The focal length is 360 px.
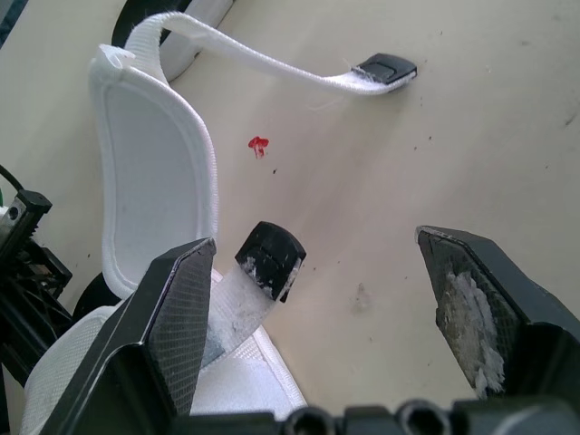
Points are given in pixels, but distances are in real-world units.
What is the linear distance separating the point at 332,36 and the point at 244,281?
0.141m

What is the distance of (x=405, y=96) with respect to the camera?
148mm

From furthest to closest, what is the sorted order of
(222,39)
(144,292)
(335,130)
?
(335,130) > (222,39) > (144,292)

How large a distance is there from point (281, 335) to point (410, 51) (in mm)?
135

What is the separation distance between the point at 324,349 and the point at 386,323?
2.8cm

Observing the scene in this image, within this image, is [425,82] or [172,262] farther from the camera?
[425,82]

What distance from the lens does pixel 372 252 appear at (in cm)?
13.8

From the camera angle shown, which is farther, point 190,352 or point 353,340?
point 353,340

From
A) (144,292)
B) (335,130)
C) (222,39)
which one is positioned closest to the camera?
(144,292)

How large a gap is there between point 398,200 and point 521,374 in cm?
8.3

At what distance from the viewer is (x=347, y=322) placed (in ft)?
0.450

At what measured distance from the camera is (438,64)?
143 mm

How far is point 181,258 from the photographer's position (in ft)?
0.264

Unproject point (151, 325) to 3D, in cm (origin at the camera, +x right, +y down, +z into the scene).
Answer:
(-2.5, 1.9, 6.3)

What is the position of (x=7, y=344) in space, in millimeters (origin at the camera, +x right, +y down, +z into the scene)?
(-143, 64, 176)

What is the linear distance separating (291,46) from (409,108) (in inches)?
3.27

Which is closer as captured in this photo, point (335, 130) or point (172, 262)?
point (172, 262)

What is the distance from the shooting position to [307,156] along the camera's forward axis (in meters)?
0.168

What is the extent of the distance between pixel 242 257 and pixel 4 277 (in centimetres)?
16.4

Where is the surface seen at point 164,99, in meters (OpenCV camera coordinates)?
(-0.038, -0.036, 0.105)

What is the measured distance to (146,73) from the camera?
4.15 inches

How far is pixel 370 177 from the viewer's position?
0.147 metres

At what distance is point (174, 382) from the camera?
6.9 cm
